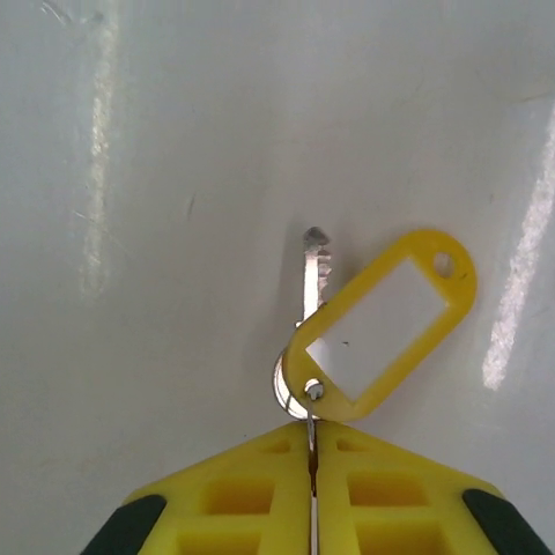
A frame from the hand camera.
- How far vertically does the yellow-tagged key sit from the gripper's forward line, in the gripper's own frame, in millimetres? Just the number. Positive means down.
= -20
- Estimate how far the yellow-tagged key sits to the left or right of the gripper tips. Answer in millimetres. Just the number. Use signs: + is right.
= 11
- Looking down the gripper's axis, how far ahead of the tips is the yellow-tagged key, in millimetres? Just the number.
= 11
